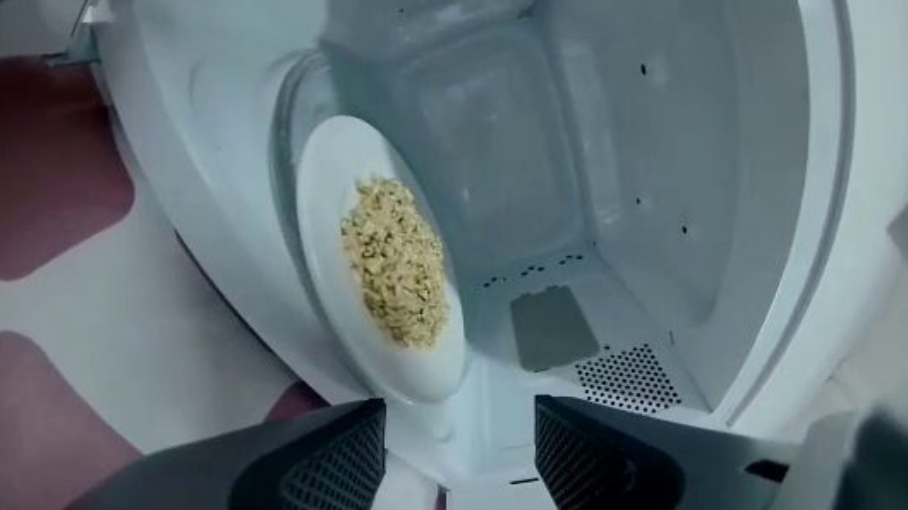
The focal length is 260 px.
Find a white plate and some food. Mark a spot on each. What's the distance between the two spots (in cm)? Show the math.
White plate: at (345, 151), depth ~ 10.1 cm
Food: at (395, 253), depth ~ 11.8 cm
Offset across the image ~ 4.7 cm
Depth offset = 11.8 - 10.1 = 1.7 cm
Total distance = sqrt(offset across the image**2 + depth offset**2) = sqrt(4.7**2 + 1.7**2) = 5.0 cm
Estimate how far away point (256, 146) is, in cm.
7.0
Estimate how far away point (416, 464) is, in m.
0.14
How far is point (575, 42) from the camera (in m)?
0.18
